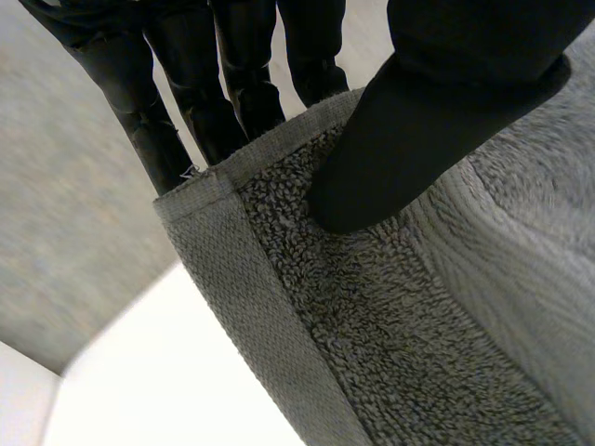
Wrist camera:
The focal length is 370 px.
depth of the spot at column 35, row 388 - 557 mm
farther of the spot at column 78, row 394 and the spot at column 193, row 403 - the spot at column 78, row 394
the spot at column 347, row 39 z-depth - 729 mm
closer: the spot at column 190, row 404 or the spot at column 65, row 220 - the spot at column 190, row 404
